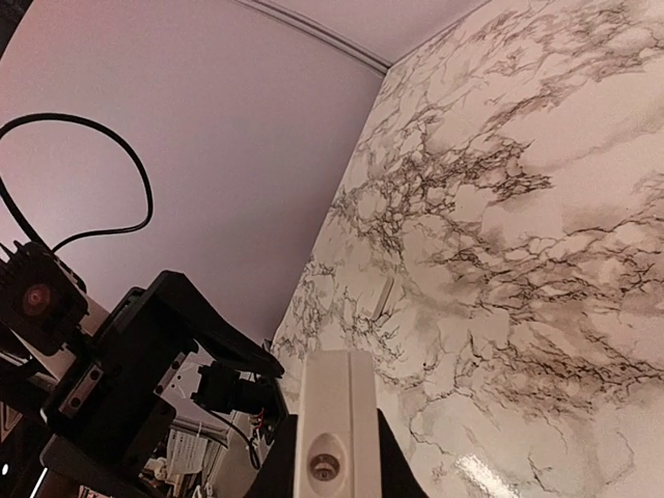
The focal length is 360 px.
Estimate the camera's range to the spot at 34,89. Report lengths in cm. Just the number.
59.6
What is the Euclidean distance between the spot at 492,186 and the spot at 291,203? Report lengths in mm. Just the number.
547
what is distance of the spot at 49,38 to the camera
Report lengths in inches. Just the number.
23.0
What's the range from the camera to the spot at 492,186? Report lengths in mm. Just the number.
304
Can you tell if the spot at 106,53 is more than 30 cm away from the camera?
Yes
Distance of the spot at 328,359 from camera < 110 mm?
Yes
